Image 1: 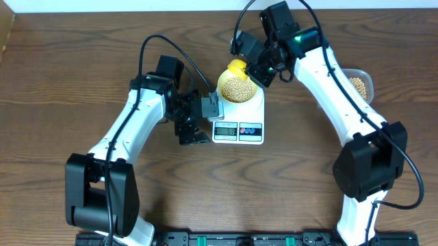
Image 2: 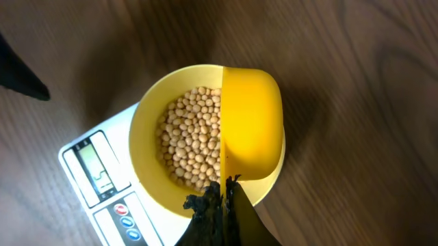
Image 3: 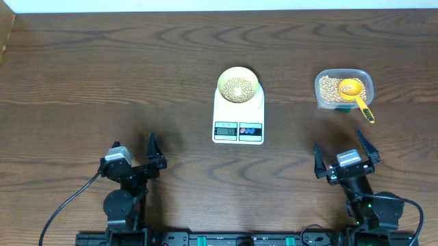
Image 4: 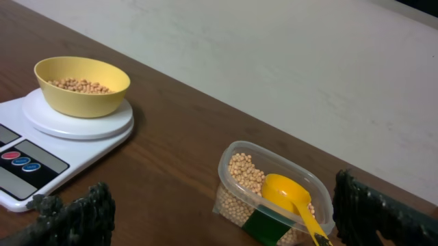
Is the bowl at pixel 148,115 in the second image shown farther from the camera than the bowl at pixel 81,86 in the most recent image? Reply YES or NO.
NO
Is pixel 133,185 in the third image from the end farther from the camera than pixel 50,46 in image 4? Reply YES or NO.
NO
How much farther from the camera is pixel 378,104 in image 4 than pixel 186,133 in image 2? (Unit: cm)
33.2 cm
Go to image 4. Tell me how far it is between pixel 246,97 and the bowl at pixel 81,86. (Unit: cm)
approximately 39.7 cm
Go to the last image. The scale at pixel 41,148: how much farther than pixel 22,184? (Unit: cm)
approximately 3.7 cm
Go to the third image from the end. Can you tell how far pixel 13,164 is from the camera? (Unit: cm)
approximately 25.5 cm
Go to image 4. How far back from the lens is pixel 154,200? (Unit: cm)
approximately 28.6 cm
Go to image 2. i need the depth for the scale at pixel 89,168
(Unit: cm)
approximately 23.5 cm
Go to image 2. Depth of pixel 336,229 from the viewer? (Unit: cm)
approximately 24.8 cm
